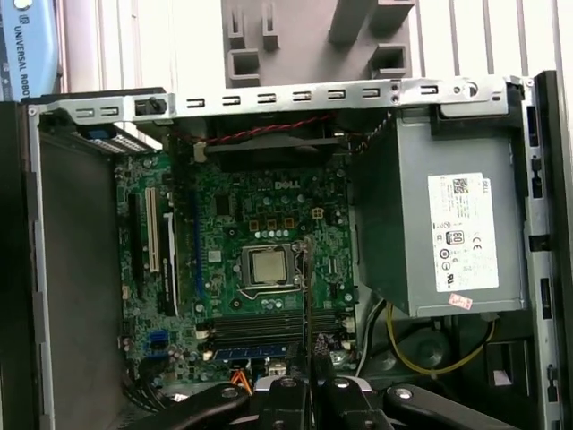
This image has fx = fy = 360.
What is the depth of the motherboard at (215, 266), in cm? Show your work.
Physical size ≈ 24.3 cm
Edge pixels: (121, 270), (352, 262)
Apparent size = √((352 − 121)² + (270 − 262)²) = 231 px
Distance = focal length × physical size ÷ apparent size = 360 × 24.3 ÷ 231 = 37.9 cm
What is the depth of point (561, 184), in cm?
22.1
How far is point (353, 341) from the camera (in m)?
0.38
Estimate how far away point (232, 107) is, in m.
0.22
